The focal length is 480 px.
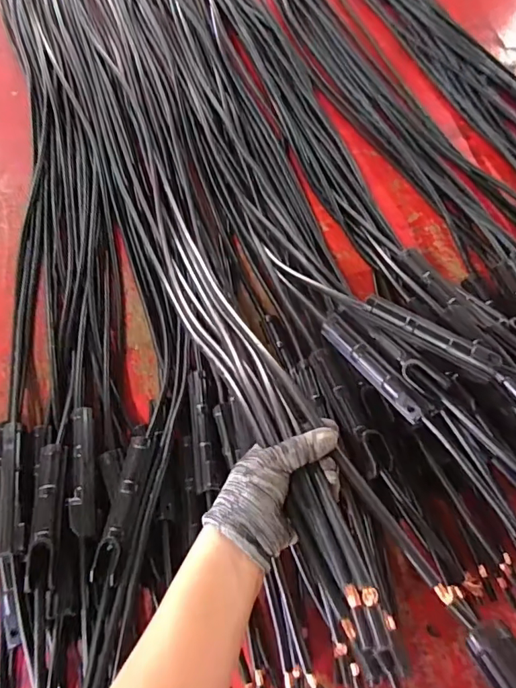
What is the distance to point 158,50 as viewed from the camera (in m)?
0.906

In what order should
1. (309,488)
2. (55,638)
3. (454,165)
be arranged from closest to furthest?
(309,488) < (55,638) < (454,165)

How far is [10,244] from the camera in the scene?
75.7 centimetres

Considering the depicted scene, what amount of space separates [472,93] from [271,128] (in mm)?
377

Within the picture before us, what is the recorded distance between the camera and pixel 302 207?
75.9 centimetres

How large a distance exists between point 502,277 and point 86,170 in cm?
65.6

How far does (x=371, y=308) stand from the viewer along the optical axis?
0.540 meters

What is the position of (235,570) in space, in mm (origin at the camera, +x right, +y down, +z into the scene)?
(-16, 157, 335)

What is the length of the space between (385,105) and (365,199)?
23.3cm

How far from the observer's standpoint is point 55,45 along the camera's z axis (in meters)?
0.897

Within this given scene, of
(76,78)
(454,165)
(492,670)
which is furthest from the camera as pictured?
(76,78)

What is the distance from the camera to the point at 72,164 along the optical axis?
0.789m

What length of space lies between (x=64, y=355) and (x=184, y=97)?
1.684 feet

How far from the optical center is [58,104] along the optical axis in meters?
0.843

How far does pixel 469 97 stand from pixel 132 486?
2.823ft

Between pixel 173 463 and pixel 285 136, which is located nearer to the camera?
pixel 173 463

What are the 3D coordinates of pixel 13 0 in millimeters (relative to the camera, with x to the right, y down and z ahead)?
(-481, -675, 942)

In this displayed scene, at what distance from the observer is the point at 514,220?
2.421 feet

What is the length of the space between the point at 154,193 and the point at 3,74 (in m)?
0.434

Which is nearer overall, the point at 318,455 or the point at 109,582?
the point at 318,455

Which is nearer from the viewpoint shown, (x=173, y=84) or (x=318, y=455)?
(x=318, y=455)

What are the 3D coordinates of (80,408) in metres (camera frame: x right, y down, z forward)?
(-0.224, 0.082, 0.610)

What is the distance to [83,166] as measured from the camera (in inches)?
30.99
